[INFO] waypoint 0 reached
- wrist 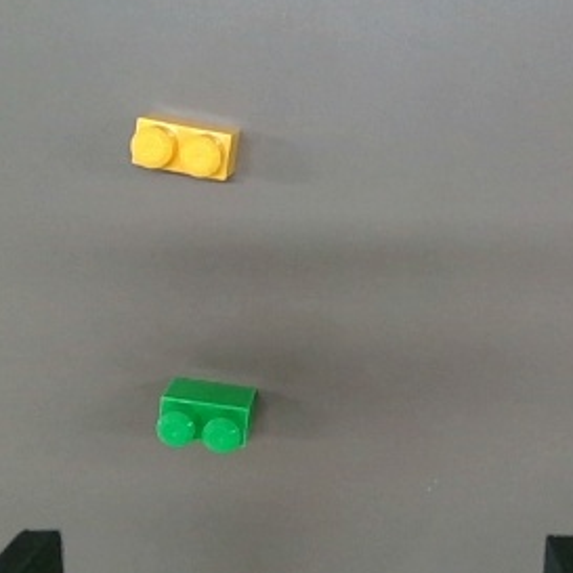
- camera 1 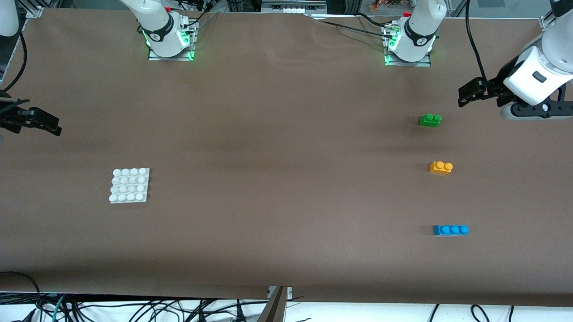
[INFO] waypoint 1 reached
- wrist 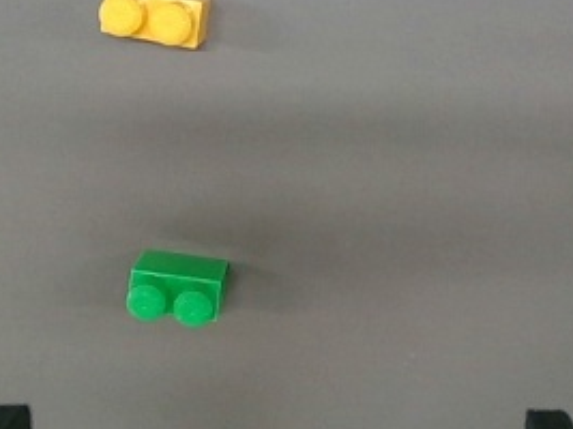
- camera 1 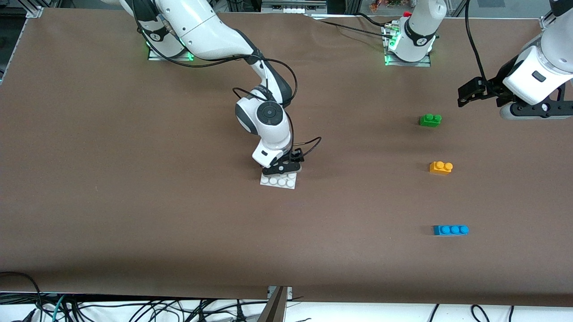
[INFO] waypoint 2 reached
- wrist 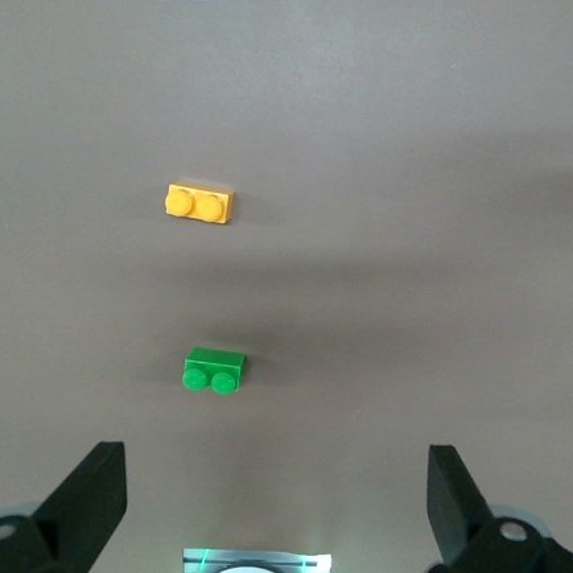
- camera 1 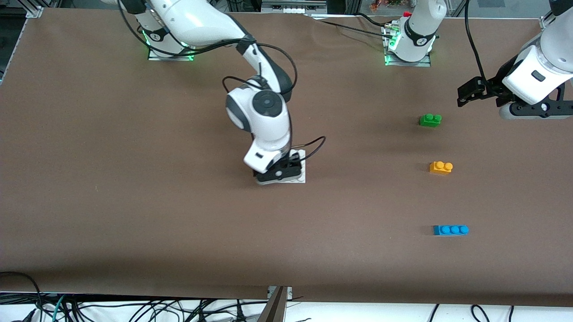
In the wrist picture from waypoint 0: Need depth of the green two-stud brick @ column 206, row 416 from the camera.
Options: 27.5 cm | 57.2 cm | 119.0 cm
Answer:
57.2 cm
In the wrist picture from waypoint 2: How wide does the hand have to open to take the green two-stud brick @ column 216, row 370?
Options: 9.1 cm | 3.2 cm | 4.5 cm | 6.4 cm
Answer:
4.5 cm
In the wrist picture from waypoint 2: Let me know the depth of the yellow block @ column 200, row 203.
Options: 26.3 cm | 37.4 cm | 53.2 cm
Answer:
53.2 cm
